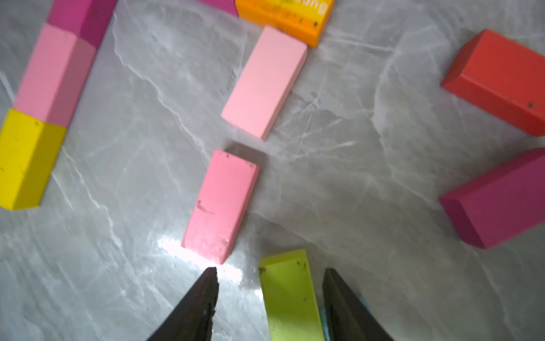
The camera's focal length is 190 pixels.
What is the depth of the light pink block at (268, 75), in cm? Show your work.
Physical size ≈ 6.1 cm
Edges: (241, 129), (289, 35)
Size in the image = sqrt((289 - 241)^2 + (129 - 35)^2) = 106 px
Distance from the camera = focal length * physical size / size in the image = 190 * 6.1 / 106 = 10.9 cm
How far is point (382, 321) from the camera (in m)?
0.118
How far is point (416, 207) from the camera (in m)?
0.119
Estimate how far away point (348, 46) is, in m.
0.128
